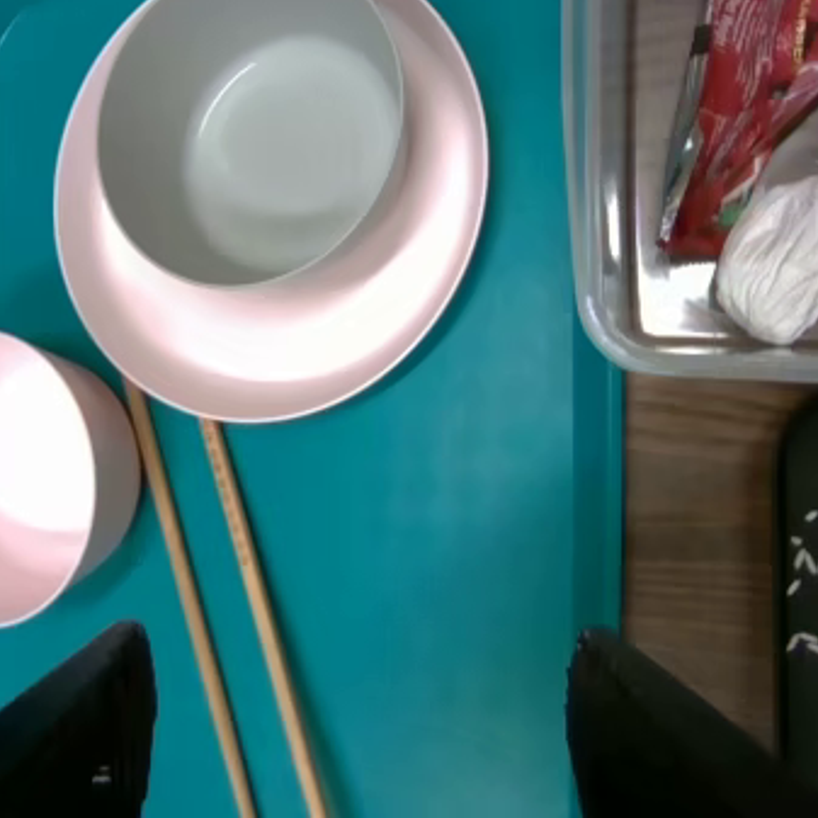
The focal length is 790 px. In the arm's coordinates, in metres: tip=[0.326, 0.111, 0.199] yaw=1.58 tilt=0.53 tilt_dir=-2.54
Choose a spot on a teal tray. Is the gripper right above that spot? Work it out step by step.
Teal tray: pixel (438, 493)
Going straight down, the gripper lands at: (535, 478)
Gap right in the image: about -0.036 m
Gap up in the image: about -0.008 m
Image right, in the arm's axes = (cos(yaw), sin(yaw)) = (cos(1.58), sin(1.58)) = (-0.009, 1.000)
Image up, in the arm's axes = (-sin(yaw), cos(yaw)) = (-1.000, -0.009)
Move = gap right * image right + gap up * image up = -0.036 * (-0.009, 1.000) + (-0.008) * (-1.000, -0.009) = (0.008, -0.036) m
Target = tip + move = (0.326, 0.111) + (0.008, -0.036) = (0.334, 0.075) m
Length of the move = sqrt(0.008^2 + (-0.036)^2) = 0.037 m
Lined up (within 0.02 m)? 0.037 >= 0.02, so no
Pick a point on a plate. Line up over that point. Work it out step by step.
Plate: pixel (253, 355)
Going straight down, the gripper lands at: (535, 478)
Gap right in the image: about -0.112 m
Gap up in the image: about 0.046 m
Image right, in the arm's axes = (cos(yaw), sin(yaw)) = (cos(1.58), sin(1.58)) = (-0.009, 1.000)
Image up, in the arm's axes = (-sin(yaw), cos(yaw)) = (-1.000, -0.009)
Move = gap right * image right + gap up * image up = -0.112 * (-0.009, 1.000) + 0.046 * (-1.000, -0.009) = (-0.045, -0.112) m
Target = tip + move = (0.326, 0.111) + (-0.045, -0.112) = (0.281, -0.001) m
Length of the move = sqrt((-0.045)^2 + (-0.112)^2) = 0.121 m
Lined up before the move (within 0.02 m)? 0.121 >= 0.02, so no
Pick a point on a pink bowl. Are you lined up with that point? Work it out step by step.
Pink bowl: pixel (6, 445)
Going straight down, the gripper lands at: (535, 478)
Gap right in the image: about -0.239 m
Gap up in the image: about 0.005 m
Image right, in the arm's axes = (cos(yaw), sin(yaw)) = (cos(1.58), sin(1.58)) = (-0.009, 1.000)
Image up, in the arm's axes = (-sin(yaw), cos(yaw)) = (-1.000, -0.009)
Move = gap right * image right + gap up * image up = -0.239 * (-0.009, 1.000) + 0.005 * (-1.000, -0.009) = (-0.003, -0.239) m
Target = tip + move = (0.326, 0.111) + (-0.003, -0.239) = (0.323, -0.128) m
Length of the move = sqrt((-0.003)^2 + (-0.239)^2) = 0.239 m
Lined up (within 0.02 m)? 0.239 >= 0.02, so no
